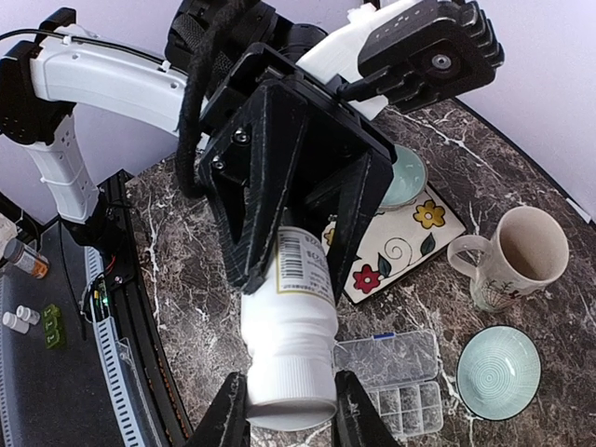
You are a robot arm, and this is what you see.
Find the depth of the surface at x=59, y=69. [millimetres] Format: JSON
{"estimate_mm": 198}
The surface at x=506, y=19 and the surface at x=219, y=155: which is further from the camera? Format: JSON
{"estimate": "surface at x=506, y=19"}
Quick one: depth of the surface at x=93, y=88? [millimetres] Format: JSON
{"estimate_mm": 220}
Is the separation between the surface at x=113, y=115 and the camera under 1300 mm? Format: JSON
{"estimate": true}
